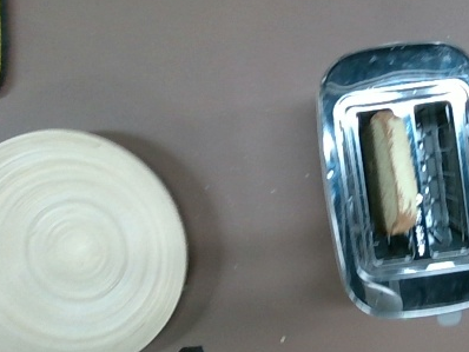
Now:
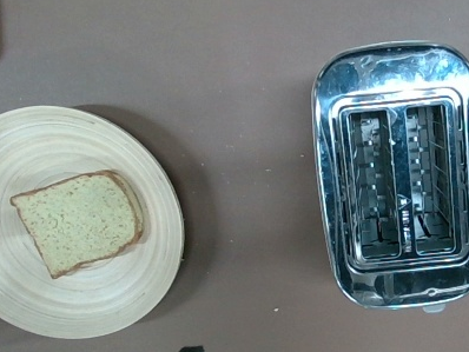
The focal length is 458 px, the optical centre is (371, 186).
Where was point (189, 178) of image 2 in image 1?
[192, 202]
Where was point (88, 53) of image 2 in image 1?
[96, 81]
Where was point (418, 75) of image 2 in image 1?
[423, 72]
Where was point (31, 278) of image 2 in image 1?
[26, 312]
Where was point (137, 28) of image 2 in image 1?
[144, 55]
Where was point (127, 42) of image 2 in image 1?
[134, 69]
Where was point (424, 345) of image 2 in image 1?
out of view
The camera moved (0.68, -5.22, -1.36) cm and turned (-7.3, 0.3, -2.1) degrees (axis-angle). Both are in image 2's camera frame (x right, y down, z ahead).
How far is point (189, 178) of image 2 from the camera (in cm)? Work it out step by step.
Match in image 1: (192, 202)
Lens distortion: small
Without the rotation = (192, 202) rotated by (7.3, -0.3, 2.1) degrees = (189, 137)
Disparity in y = 137 - 178 = -41 px
Pixels from centre = 137 - 186 = -49 px
Depth = (focal length * move down - pixels from centre * move ahead) / disparity = (458 * (-5.22) - (-49) * (-1.36)) / (-41) = (-2390.76 - 66.64) / (-41) = -2457.4 / (-41) = 59.9 cm
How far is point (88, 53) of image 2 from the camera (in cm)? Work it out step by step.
Match in image 1: (96, 81)
Lens distortion: small
Without the rotation = (96, 81) rotated by (7.3, -0.3, 2.1) degrees = (87, 6)
Disparity in y = 6 - 53 = -47 px
Pixels from centre = 6 - 186 = -180 px
Depth = (focal length * move down - pixels from centre * move ahead) / disparity = (458 * (-5.22) - (-180) * (-1.36)) / (-47) = (-2390.76 - 244.8) / (-47) = -2635.56 / (-47) = 56.1 cm
